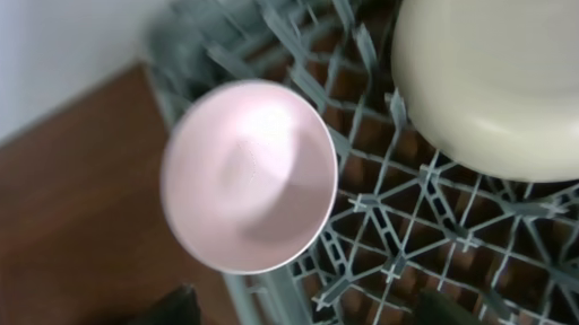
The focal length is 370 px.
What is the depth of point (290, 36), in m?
0.332
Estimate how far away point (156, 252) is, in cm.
41.3
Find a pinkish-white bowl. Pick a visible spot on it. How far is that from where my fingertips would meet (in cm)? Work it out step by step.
Where the fingertips would meet: at (304, 305), depth: about 9.5 cm
Pinkish-white bowl: at (249, 177), depth: about 26.3 cm
Ahead = object depth - fingertip depth = 26.3 - 9.5 = 16.8 cm
Right of the fingertips: about -4.0 cm
Down from the fingertips: about -3.0 cm
Distance = sqrt(ahead^2 + right^2 + down^2) = sqrt(16.8^2 + (-4.0)^2 + (-3.0)^2) = 17.5 cm
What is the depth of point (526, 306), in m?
0.288
